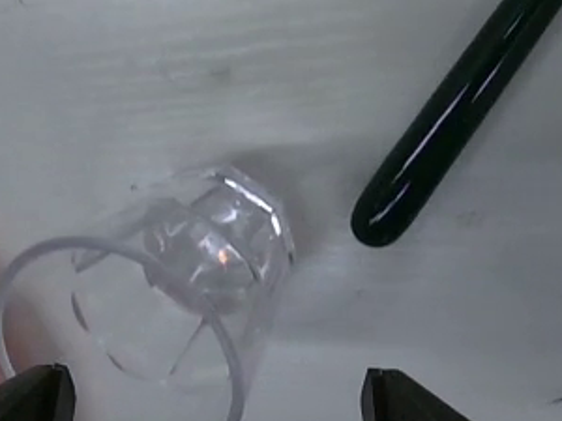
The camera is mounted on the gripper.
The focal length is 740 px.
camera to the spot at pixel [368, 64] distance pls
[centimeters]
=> The z-distance from the camera to the spot at pixel [368, 64] is 19.1cm.
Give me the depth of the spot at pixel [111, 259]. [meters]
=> Relative to the camera, the spot at pixel [111, 259] sits at a depth of 0.238m.
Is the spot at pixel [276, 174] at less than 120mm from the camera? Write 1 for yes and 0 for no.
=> 0
